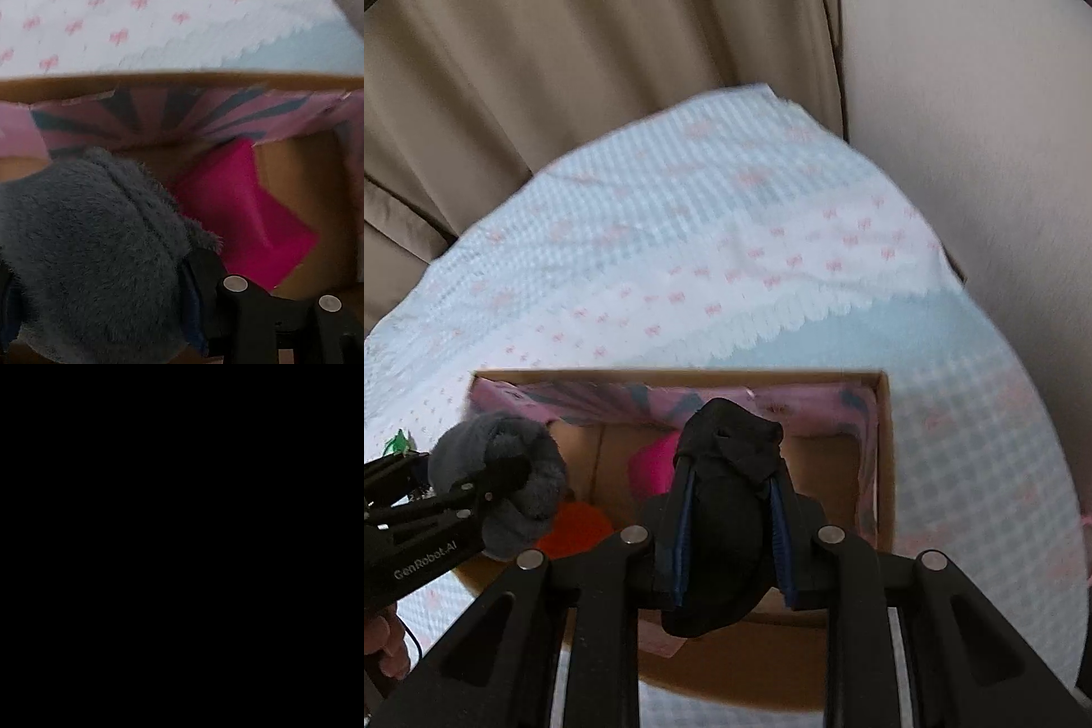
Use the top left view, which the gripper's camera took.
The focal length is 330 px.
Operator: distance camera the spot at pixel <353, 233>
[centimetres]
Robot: approximately 26.3 centimetres
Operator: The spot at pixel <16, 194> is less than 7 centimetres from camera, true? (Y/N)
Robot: N
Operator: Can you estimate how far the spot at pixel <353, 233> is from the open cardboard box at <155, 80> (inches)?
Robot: approximately 8.8 inches
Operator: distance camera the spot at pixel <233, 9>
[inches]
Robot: approximately 10.9 inches
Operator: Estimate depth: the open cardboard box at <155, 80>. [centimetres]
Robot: approximately 14.7 centimetres
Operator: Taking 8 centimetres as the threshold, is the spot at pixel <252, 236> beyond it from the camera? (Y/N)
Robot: Y
